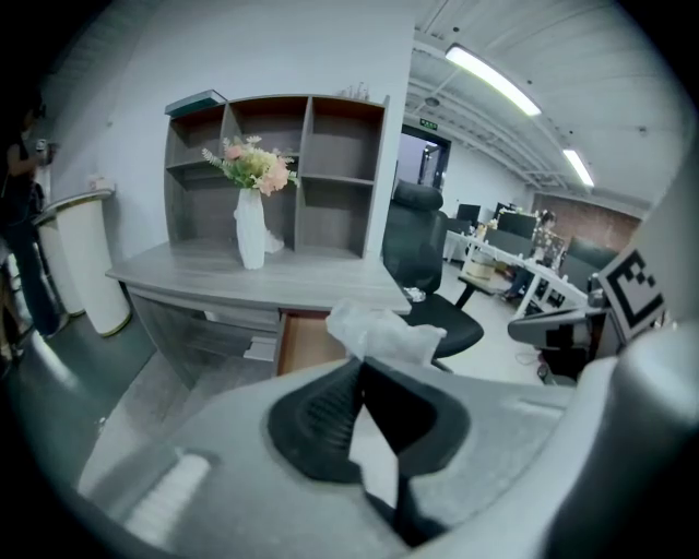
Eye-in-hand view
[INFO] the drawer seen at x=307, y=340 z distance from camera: 39.9 centimetres
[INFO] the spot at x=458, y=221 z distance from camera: 262.3 centimetres
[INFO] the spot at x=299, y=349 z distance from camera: 38.0 centimetres
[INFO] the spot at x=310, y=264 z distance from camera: 49.6 centimetres
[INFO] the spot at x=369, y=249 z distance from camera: 73.9 centimetres
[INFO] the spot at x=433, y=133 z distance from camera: 243.9 centimetres
